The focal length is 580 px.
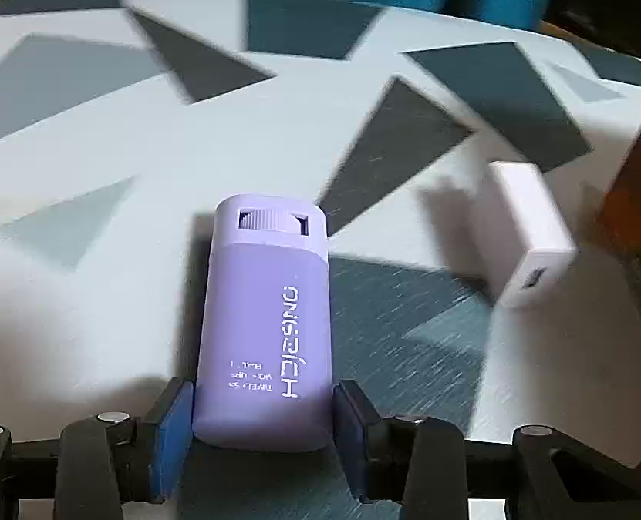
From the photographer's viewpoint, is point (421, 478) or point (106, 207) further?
point (106, 207)

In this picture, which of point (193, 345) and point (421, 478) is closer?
point (421, 478)

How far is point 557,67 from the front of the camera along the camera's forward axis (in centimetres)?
38.1

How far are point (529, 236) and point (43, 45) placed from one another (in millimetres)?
290

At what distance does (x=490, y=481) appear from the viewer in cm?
9.5

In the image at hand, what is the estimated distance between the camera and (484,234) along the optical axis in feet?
0.73

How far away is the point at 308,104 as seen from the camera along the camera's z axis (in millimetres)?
290

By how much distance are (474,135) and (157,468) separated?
250mm

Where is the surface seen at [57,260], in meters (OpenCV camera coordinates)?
(-0.097, 0.000, 0.199)

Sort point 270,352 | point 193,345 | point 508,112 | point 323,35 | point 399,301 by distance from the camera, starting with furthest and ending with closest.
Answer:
point 323,35, point 508,112, point 399,301, point 193,345, point 270,352

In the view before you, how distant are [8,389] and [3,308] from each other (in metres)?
0.03

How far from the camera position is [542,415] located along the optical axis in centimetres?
18.7

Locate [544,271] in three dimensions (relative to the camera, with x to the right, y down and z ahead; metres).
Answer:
(0.083, 0.004, 0.201)

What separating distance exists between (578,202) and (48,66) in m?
0.29

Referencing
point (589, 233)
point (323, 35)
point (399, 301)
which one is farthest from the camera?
point (323, 35)

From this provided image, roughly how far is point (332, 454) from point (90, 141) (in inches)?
6.95

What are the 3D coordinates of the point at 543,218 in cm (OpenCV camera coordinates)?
(8.3, -1.5, 20.2)

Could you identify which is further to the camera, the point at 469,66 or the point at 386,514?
the point at 469,66

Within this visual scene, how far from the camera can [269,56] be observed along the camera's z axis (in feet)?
1.05

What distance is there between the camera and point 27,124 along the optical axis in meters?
0.25

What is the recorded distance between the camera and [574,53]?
408mm

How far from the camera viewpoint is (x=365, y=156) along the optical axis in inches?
10.49

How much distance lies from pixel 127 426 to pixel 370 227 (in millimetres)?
151
